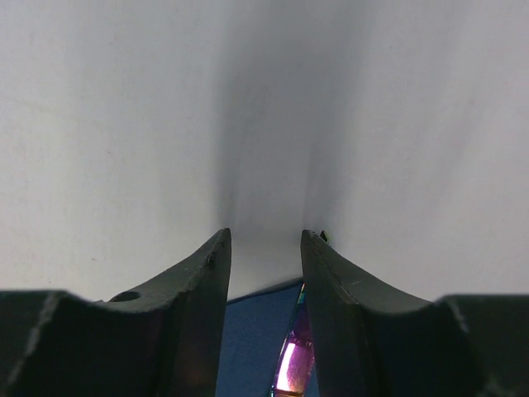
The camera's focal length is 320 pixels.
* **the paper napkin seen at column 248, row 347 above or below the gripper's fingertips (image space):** below
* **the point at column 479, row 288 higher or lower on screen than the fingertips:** lower
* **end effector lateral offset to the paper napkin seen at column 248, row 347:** left by 1.0 cm
